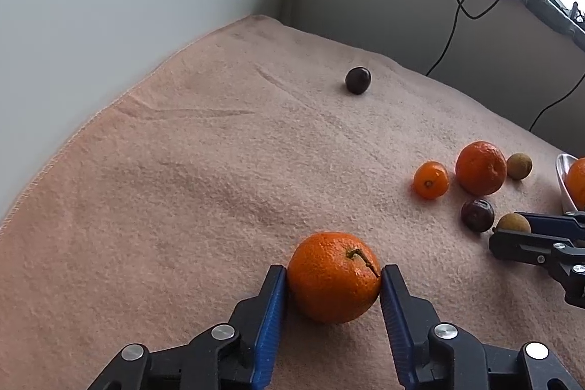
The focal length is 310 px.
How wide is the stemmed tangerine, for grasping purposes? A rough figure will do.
3 centimeters
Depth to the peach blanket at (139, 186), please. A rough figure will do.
13 centimeters
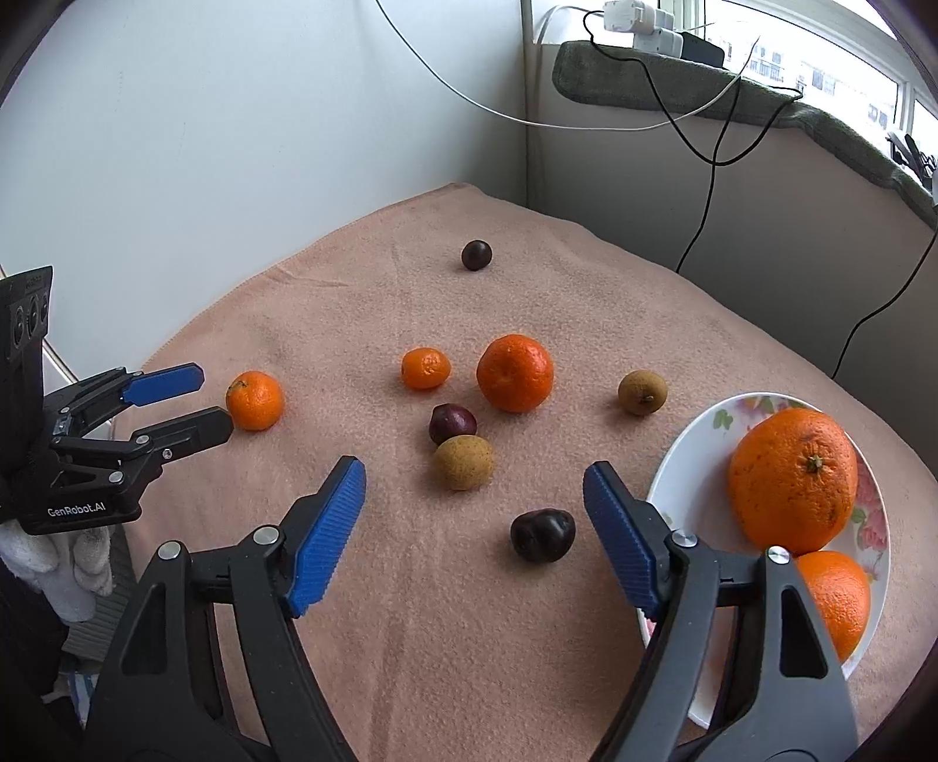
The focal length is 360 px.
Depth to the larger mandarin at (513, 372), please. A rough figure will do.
18 centimeters
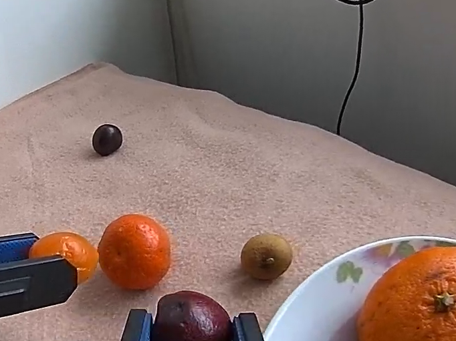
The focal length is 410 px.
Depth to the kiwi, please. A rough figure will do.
21 centimeters
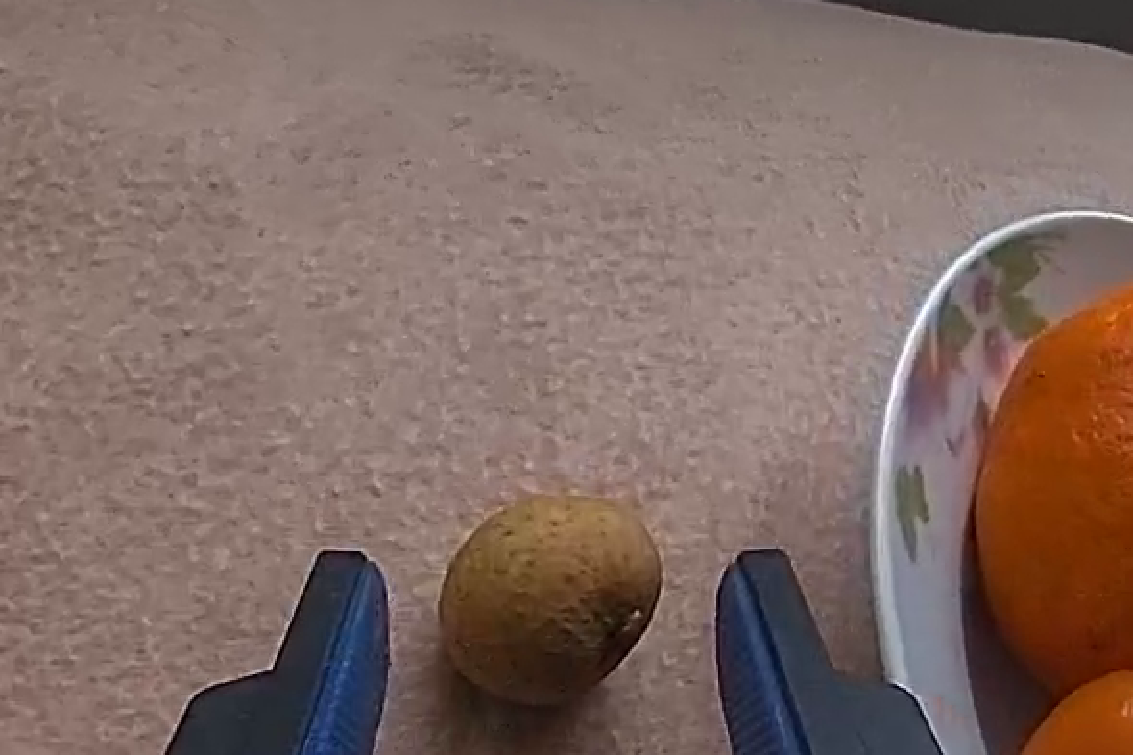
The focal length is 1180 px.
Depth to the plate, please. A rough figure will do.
16 centimeters
